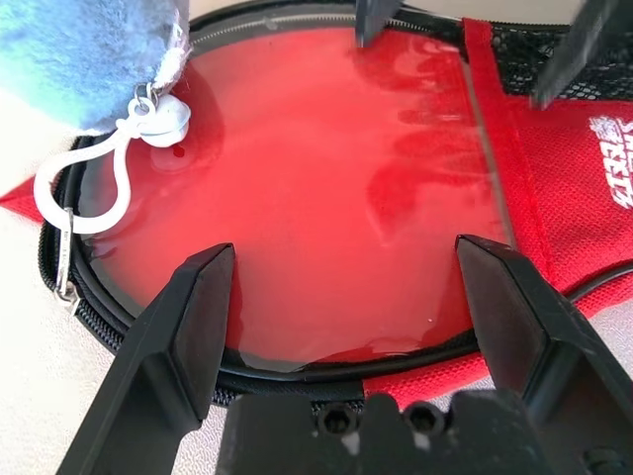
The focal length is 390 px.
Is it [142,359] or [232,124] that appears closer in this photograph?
[142,359]

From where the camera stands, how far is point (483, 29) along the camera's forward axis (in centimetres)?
17.2

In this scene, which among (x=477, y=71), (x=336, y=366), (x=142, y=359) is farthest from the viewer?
(x=477, y=71)

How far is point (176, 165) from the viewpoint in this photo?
0.152 meters

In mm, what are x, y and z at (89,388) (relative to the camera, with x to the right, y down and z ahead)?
(-73, 47, 124)

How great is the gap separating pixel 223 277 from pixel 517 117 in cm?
12.5

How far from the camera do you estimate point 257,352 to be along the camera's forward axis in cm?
12.2

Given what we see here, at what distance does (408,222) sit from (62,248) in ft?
0.395

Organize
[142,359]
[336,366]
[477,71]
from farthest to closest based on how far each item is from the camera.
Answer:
[477,71] → [336,366] → [142,359]

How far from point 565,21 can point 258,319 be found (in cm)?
21.3

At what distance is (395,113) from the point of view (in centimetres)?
16.2

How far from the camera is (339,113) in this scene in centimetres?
16.2

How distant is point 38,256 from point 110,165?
4.3 cm

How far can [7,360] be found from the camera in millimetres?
127

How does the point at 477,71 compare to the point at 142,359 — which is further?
the point at 477,71

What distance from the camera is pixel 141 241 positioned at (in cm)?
13.8

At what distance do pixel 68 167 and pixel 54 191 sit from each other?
11 mm

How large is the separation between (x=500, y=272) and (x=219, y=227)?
0.302 feet

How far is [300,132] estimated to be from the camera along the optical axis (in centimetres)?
15.8

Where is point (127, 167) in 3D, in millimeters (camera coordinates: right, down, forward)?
(-74, -28, 151)

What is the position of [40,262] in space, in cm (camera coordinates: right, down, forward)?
(-9.8, 0.8, 13.6)

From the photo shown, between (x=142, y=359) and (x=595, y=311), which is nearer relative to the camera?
(x=142, y=359)

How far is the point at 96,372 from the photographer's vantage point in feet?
0.416
